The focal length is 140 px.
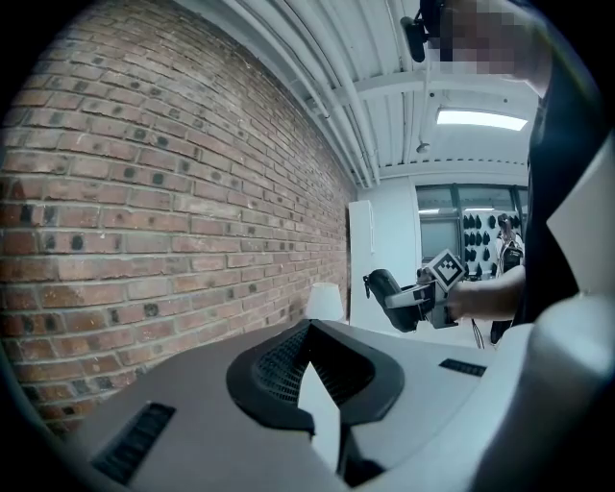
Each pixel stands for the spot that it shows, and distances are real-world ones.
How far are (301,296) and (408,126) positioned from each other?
8.398 ft

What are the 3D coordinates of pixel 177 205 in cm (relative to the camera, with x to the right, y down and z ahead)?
(-38.0, -12.0, 33.3)

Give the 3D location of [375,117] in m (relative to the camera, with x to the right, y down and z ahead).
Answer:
(0.900, -1.694, 1.433)

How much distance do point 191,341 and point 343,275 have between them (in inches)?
63.42

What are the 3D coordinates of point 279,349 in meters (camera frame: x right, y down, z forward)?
(-0.016, 0.059, 0.072)

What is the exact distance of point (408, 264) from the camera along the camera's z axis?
231.0 centimetres

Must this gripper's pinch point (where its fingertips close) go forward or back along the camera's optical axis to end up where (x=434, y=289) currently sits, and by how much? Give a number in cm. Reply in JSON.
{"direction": "forward", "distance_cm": 12.5}

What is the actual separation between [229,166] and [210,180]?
104 millimetres

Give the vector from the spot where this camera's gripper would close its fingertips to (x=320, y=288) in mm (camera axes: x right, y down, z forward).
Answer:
(65, 178, 652)

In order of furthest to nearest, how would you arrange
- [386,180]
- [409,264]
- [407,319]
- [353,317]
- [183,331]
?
[386,180]
[409,264]
[353,317]
[183,331]
[407,319]

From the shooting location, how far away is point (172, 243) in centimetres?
32.4

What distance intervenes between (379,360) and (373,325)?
202.4 cm

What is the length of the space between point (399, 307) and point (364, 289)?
1.611 meters

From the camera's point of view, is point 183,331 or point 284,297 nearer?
point 183,331

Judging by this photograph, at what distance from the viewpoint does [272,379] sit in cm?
6.3

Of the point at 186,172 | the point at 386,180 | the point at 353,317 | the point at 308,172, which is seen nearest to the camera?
the point at 186,172

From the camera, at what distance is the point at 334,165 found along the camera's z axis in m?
1.632

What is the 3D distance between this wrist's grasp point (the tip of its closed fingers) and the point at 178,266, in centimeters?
44.1

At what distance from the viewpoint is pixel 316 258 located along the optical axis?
3.596 ft

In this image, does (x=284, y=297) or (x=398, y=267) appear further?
(x=398, y=267)

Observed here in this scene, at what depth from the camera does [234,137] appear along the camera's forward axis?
488 mm

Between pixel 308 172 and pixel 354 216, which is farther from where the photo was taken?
pixel 354 216

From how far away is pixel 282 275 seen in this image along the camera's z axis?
0.750m

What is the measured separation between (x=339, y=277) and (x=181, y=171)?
1.572 m

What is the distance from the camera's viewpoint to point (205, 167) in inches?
15.74

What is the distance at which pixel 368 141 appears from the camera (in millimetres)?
1412

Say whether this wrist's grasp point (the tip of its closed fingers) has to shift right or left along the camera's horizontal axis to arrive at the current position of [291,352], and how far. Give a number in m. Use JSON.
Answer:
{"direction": "left", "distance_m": 0.018}
